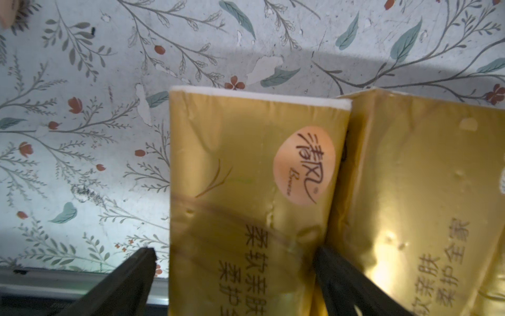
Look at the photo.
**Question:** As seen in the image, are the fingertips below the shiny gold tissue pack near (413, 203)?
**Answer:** Yes.

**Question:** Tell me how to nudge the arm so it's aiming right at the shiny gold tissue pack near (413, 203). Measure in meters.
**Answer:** It needs 0.076 meters right and 0.036 meters up.

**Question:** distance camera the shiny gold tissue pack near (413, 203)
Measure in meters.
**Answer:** Around 0.077 meters.

